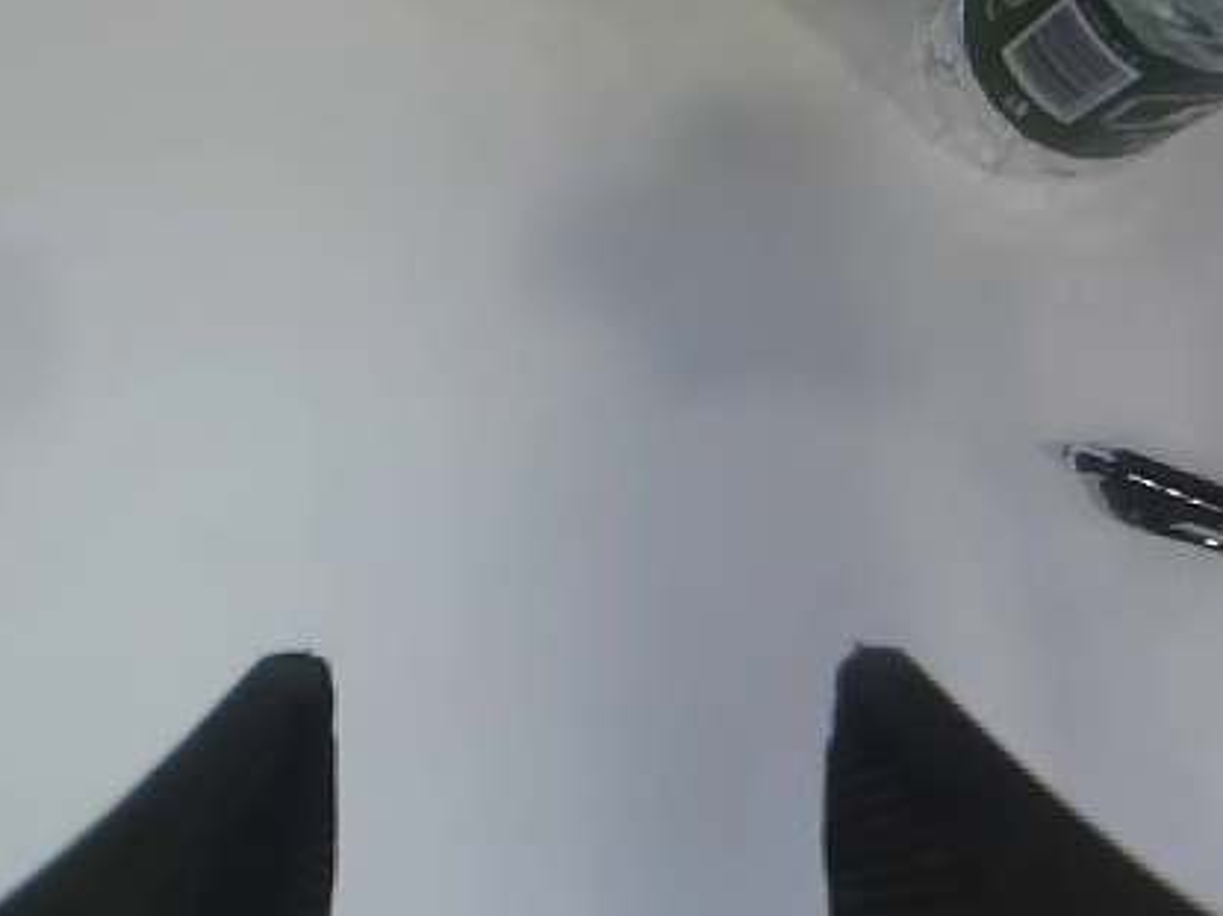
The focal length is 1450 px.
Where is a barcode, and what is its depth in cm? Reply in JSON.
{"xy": [1059, 54], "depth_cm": 29.3}
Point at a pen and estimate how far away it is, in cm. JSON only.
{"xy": [1150, 496], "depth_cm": 33.7}
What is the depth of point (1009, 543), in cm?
33.7
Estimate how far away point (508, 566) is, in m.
0.32
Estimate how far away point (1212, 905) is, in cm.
33.0
